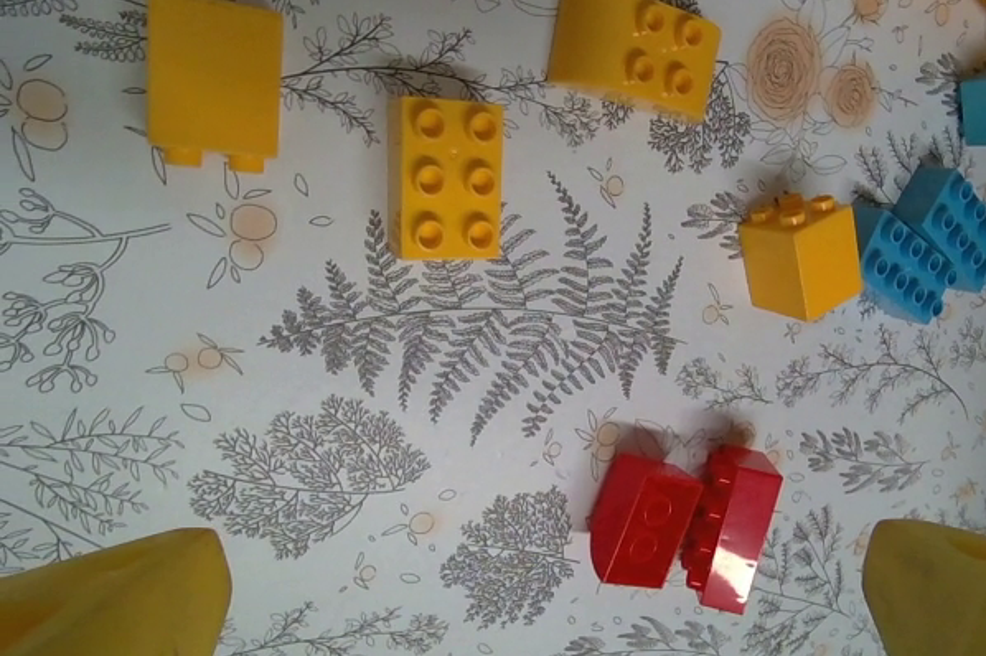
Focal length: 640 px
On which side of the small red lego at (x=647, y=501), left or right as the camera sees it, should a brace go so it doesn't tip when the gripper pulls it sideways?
left
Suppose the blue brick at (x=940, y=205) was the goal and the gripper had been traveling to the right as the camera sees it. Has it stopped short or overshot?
stopped short
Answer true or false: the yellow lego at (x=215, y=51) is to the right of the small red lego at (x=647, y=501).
false
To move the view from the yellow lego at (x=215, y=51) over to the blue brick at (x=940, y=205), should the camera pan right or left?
right
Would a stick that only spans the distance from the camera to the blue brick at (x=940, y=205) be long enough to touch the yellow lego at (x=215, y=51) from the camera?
yes
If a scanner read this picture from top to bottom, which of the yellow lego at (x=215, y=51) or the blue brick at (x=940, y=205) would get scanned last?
the blue brick
